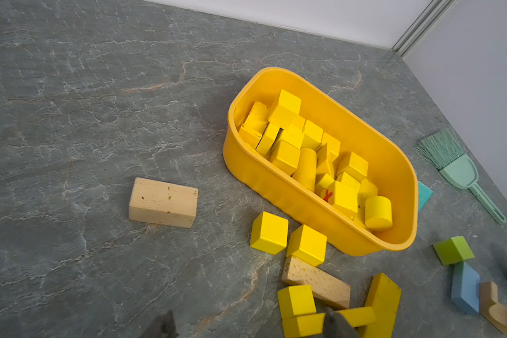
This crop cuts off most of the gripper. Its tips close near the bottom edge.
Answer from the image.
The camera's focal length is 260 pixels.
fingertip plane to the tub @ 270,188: 0.193 m
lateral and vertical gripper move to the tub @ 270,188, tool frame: Right by 0.031 m / down by 0.049 m
